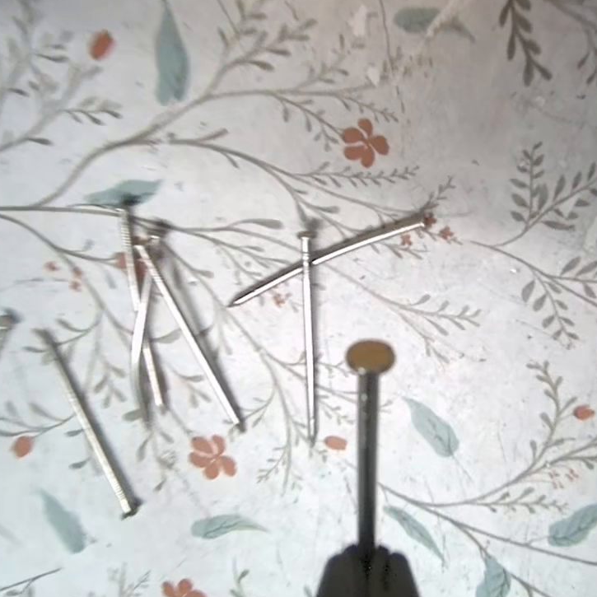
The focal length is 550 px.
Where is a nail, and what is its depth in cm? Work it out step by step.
Position in the image: (76, 398)
Edge pixels: (45, 330), (132, 514)
Apparent size = √((132 - 45)² + (514 - 330)²) = 204 px
Physical size ≈ 7.5 cm
Distance = focal length · physical size / apparent size = 550 · 7.5 / 204 = 20.2 cm
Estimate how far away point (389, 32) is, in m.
0.168
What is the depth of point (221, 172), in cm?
18.4
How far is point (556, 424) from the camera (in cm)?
19.0
